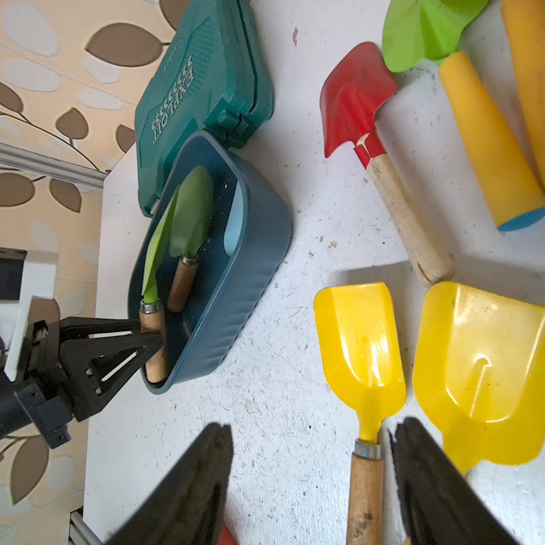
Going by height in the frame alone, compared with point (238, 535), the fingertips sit higher.
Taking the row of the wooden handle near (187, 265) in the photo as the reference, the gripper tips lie below it.
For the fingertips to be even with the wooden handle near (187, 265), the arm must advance 252 millimeters.
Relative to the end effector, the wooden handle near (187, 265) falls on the left.
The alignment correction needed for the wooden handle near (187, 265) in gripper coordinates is 139 millimeters to the left and 69 millimeters down.
